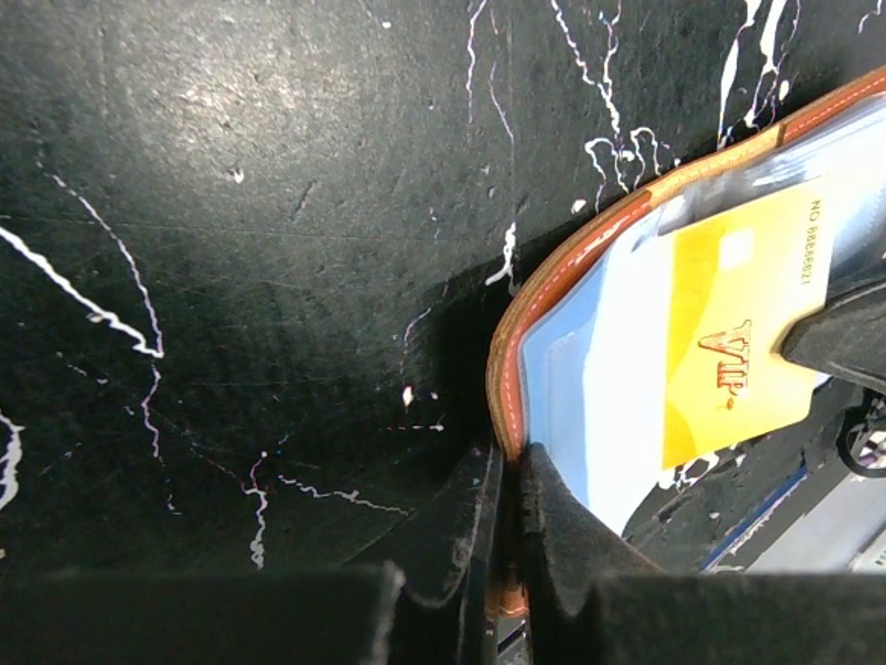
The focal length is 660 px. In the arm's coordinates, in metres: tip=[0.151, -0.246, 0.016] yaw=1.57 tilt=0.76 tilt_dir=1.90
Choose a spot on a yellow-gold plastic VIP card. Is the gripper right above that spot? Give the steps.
Yellow-gold plastic VIP card: at (739, 327)
Where the gripper would land: (496, 440)
Error right in the image ≈ 0.069 m
Error up in the image ≈ 0.009 m
Image right, in the arm's axes = (cos(yaw), sin(yaw)) = (cos(1.57), sin(1.57)) = (0.001, 1.000)
Image up, in the arm's axes = (-sin(yaw), cos(yaw)) = (-1.000, 0.001)
Move = error right × image right + error up × image up = 0.069 × (0.001, 1.000) + 0.009 × (-1.000, 0.001) = (-0.009, 0.069) m
New position = tip + move = (0.151, -0.246) + (-0.009, 0.069) = (0.142, -0.177) m
Distance to move = √((-0.009)² + 0.069²) = 0.070 m
Lined up (within 0.02 m)? 0.070 ≥ 0.02, so no
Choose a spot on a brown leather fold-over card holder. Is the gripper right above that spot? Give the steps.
Brown leather fold-over card holder: at (602, 365)
Where the gripper would land: (496, 440)
Error right in the image ≈ 0.020 m
Error up in the image ≈ 0.018 m
Image right, in the arm's axes = (cos(yaw), sin(yaw)) = (cos(1.57), sin(1.57)) = (0.001, 1.000)
Image up, in the arm's axes = (-sin(yaw), cos(yaw)) = (-1.000, 0.001)
Move = error right × image right + error up × image up = 0.020 × (0.001, 1.000) + 0.018 × (-1.000, 0.001) = (-0.018, 0.020) m
New position = tip + move = (0.151, -0.246) + (-0.018, 0.020) = (0.133, -0.226) m
Distance to move = √((-0.018)² + 0.020²) = 0.027 m
Lined up (within 0.02 m)? 0.027 ≥ 0.02, so no
